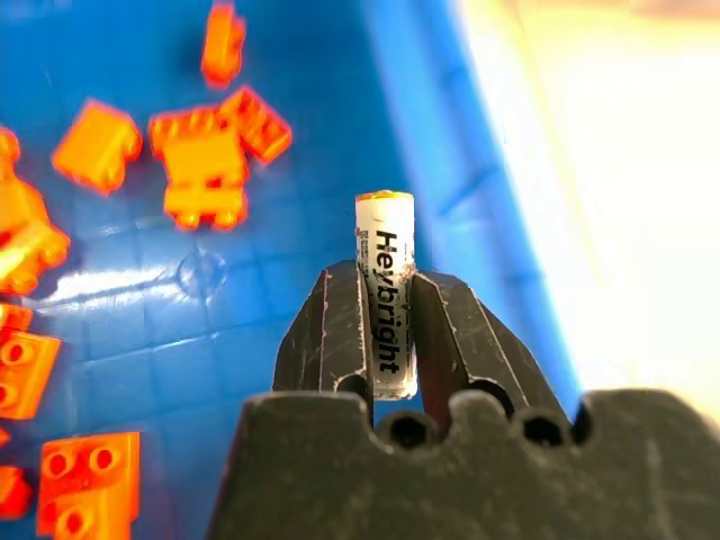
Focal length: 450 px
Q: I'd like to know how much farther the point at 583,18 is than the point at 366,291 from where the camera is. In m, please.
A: approximately 0.153 metres
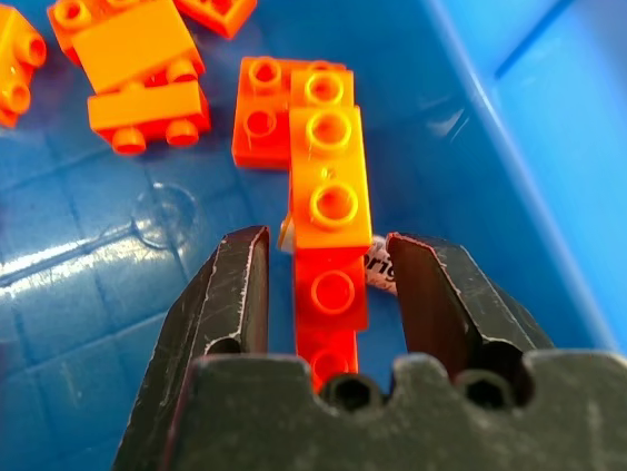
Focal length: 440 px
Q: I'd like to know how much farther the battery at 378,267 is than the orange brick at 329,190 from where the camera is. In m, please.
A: approximately 0.029 metres
